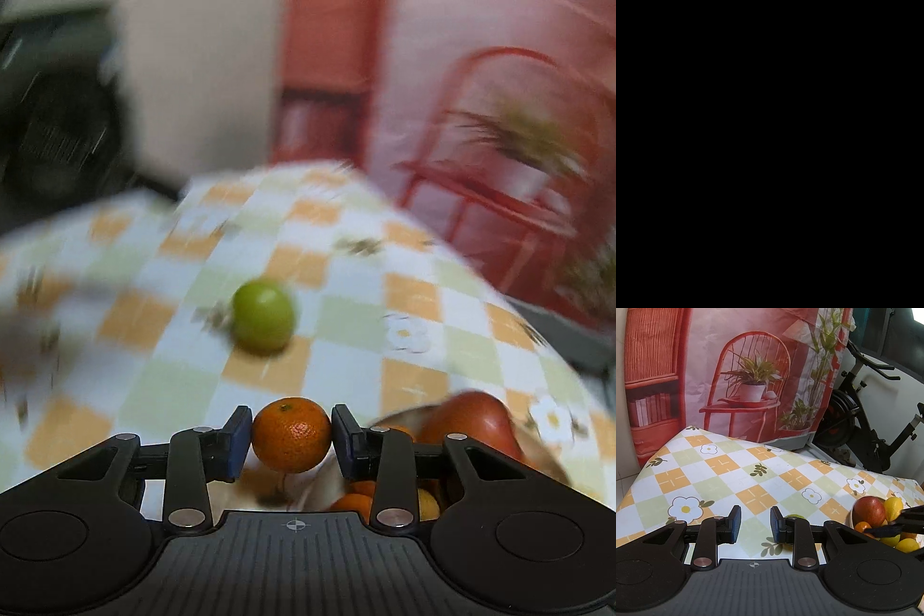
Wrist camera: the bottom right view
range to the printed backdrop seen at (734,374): 64.5 centimetres.
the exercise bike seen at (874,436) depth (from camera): 102.8 centimetres.
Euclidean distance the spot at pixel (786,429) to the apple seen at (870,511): 88.5 centimetres.
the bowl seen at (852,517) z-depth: 28.8 centimetres.
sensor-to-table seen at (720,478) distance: 32.1 centimetres.
